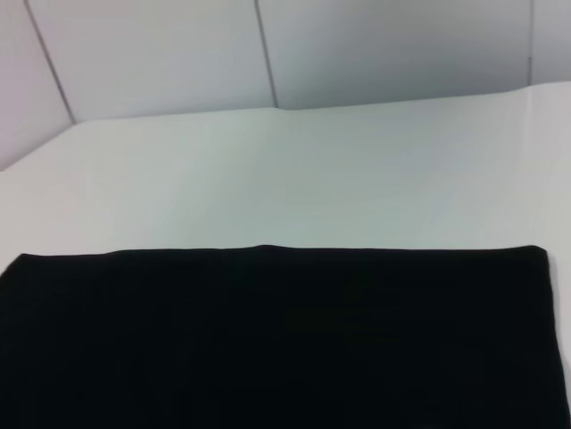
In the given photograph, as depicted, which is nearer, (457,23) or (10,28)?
(457,23)

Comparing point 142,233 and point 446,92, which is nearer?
point 142,233

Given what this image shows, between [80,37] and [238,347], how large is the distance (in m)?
0.718

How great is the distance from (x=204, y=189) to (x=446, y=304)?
1.167ft

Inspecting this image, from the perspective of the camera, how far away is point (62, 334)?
18.50 inches

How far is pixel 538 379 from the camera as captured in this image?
1.106 feet

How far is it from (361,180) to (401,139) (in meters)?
0.113

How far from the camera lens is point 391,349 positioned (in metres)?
0.381

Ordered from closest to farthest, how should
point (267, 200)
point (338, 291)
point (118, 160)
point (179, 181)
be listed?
point (338, 291) → point (267, 200) → point (179, 181) → point (118, 160)

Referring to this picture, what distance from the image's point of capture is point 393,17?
30.17 inches

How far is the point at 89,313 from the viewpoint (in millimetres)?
489

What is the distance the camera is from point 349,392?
1.165 feet

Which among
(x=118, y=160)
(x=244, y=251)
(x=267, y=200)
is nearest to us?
(x=244, y=251)

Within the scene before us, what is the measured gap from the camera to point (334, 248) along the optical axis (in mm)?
506

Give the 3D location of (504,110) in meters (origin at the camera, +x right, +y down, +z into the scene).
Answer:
(0.279, -0.138, 0.711)

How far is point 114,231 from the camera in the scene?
0.619m

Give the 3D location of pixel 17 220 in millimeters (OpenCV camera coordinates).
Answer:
(-349, 5, 698)

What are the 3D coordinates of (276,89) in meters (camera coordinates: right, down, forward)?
(-0.024, -0.205, 0.875)

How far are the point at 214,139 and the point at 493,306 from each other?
0.524m

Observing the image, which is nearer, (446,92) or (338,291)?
(338,291)

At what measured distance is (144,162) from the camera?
789 millimetres

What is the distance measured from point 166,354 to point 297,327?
104mm

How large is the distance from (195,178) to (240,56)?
0.846ft
